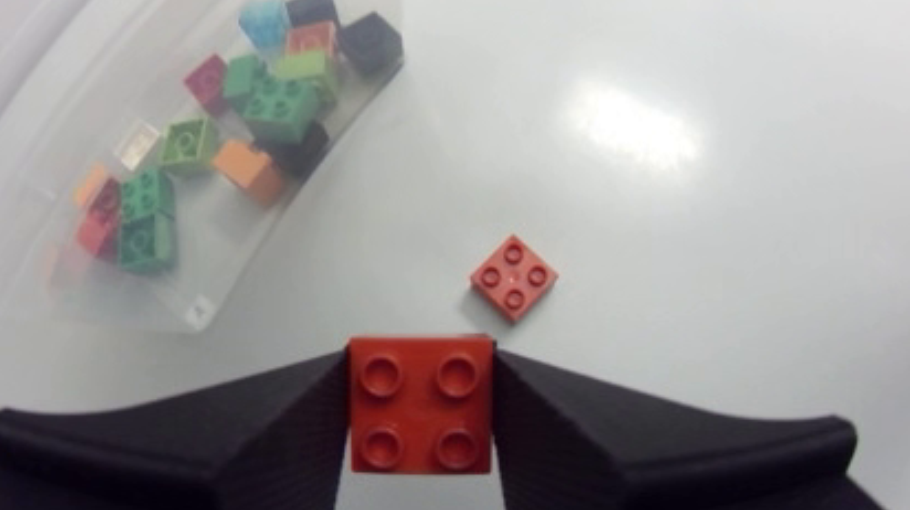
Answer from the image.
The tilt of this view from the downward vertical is 17 degrees.
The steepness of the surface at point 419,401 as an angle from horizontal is 12 degrees.
